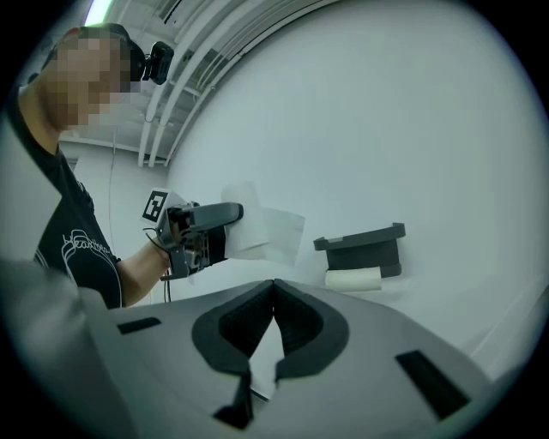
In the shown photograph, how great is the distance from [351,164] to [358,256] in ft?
0.749

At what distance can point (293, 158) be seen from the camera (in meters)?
0.384

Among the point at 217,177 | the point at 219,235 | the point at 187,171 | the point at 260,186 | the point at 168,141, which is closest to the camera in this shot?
the point at 219,235

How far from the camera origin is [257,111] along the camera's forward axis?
497 mm

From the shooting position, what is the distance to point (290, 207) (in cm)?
38.7

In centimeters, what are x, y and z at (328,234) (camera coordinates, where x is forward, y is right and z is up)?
(31.8, 13.6, -4.3)

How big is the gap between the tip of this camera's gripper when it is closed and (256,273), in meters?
0.386

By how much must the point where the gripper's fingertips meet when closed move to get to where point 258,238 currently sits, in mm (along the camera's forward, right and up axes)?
(70, -16, 24)

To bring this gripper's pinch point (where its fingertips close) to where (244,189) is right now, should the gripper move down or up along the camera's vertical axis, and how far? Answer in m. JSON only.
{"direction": "up", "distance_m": 0.097}

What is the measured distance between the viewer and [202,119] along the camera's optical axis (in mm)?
939

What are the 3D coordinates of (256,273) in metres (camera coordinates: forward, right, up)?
(0.456, -0.067, -0.209)

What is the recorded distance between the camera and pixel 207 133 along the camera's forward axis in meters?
0.820

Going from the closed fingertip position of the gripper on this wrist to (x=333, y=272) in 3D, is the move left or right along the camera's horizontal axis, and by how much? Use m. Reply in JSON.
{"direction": "right", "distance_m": 0.119}

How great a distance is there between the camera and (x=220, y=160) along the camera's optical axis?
2.136ft

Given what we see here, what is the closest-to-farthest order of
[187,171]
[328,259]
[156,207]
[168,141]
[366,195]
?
[156,207] < [366,195] < [328,259] < [187,171] < [168,141]

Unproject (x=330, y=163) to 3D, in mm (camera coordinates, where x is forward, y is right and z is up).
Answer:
(317, 149, 146)

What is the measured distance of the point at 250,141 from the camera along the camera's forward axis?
50.8 cm

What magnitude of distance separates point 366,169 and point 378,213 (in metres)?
0.108

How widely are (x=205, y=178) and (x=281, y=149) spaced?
573 millimetres

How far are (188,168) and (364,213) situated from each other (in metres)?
1.304

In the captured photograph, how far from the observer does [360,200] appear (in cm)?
27.3

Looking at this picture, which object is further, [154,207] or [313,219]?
[313,219]

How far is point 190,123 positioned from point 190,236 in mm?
1664

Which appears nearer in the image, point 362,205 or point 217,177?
point 362,205

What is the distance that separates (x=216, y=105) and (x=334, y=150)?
1.089 m

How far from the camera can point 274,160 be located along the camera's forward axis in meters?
0.429
